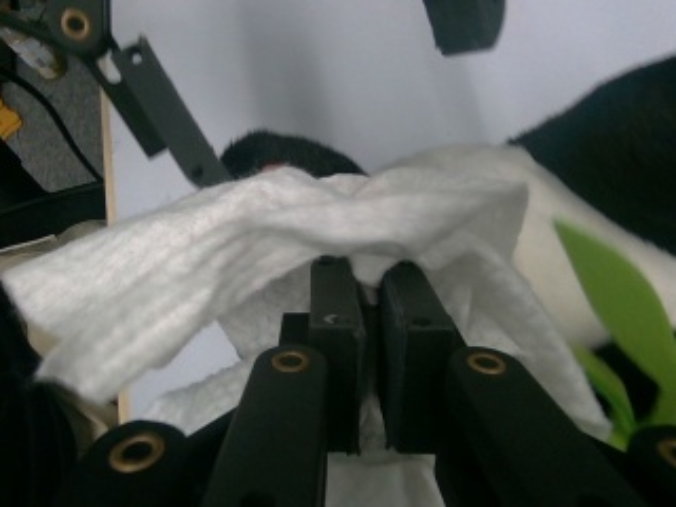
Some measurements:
(1) Give an estimate of the distance between the white cloth @ (290, 237) and the spot at pixel (499, 282).
A: 4.9 cm B: 10.3 cm C: 2.3 cm D: 21.6 cm
Solution: A
(2) Hey, which is nearer the camera, the spot at pixel (341, 248) or the spot at pixel (341, 43)?
A: the spot at pixel (341, 248) B: the spot at pixel (341, 43)
Solution: A
(3) Check whether the distance from the camera to the white cloth @ (290, 237) is below 14 cm.
A: Yes B: No
Solution: A
(4) So which is further, the spot at pixel (184, 381) or the spot at pixel (499, 282)?
A: the spot at pixel (184, 381) B: the spot at pixel (499, 282)
Solution: A
(5) distance camera the spot at pixel (429, 260)
A: 10.2 cm B: 14.8 cm
Solution: A
